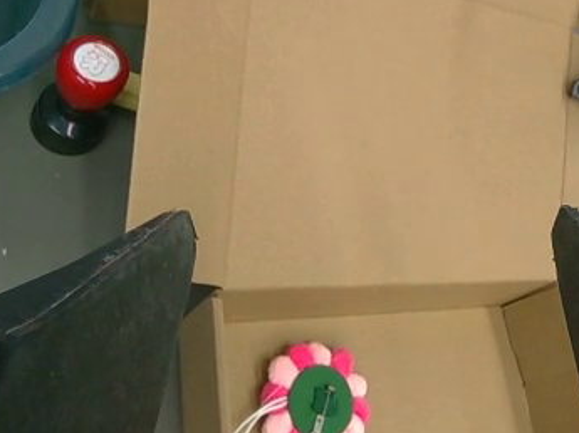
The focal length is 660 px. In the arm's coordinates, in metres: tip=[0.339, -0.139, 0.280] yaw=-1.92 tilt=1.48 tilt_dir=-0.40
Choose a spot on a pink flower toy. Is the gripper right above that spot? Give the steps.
Pink flower toy: at (314, 400)
Going straight down, the gripper lands at: (112, 418)
Error right in the picture ≈ 0.107 m
Error up in the picture ≈ 0.019 m
Picture right, in the arm's axes = (cos(yaw), sin(yaw)) = (cos(-1.92), sin(-1.92)) = (-0.342, -0.940)
Picture up, in the arm's axes = (-sin(yaw), cos(yaw)) = (0.940, -0.342)
Move = error right × picture right + error up × picture up = 0.107 × (-0.342, -0.940) + 0.019 × (0.940, -0.342) = (-0.019, -0.107) m
Target = tip + move = (0.339, -0.139) + (-0.019, -0.107) = (0.320, -0.246) m
Distance to move = √((-0.019)² + (-0.107)²) = 0.109 m
Lined up (within 0.02 m)? 0.109 ≥ 0.02, so no
